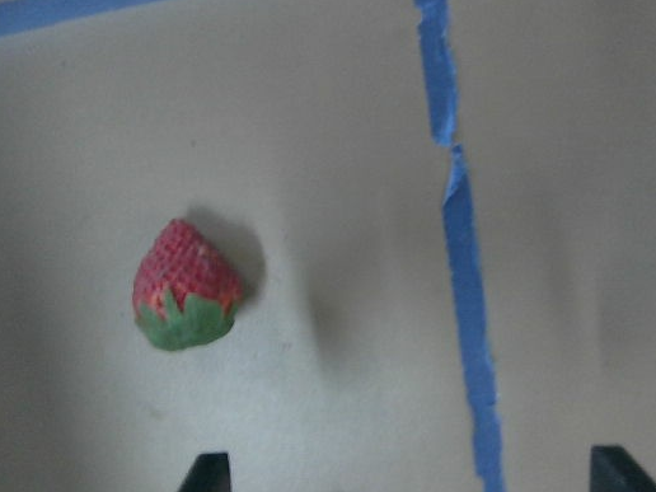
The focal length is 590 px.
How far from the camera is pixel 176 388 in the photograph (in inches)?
7.92

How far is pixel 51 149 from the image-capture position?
19.5 cm

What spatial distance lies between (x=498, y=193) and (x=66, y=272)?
5.62 inches

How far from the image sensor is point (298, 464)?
0.200m

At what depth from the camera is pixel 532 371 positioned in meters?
0.187

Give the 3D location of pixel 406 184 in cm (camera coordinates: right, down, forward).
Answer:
(2.4, -1.9, 18.3)

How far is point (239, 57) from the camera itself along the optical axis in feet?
0.605

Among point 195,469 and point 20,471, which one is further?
point 20,471

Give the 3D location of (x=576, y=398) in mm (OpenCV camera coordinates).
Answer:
(80, 49, 186)

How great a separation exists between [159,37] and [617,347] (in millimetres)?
173

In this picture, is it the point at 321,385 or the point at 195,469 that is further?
the point at 321,385

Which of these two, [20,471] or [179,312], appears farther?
[20,471]

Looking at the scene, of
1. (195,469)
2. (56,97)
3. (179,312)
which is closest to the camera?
(195,469)

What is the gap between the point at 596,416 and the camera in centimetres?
18.6

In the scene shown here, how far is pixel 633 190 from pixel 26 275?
197 millimetres

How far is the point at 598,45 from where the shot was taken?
172 mm

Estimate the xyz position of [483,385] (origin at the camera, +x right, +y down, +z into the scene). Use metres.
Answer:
(0.050, 0.045, 0.189)

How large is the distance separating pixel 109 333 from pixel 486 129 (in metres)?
0.139

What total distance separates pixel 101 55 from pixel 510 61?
0.126m

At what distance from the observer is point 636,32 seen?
170mm

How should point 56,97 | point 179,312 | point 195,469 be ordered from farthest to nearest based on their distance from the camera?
point 56,97 > point 179,312 > point 195,469

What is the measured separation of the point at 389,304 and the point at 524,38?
0.091 meters

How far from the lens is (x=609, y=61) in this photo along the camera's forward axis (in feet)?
0.564
